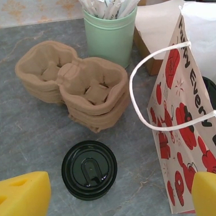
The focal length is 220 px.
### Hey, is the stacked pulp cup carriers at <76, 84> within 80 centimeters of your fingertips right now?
Yes.

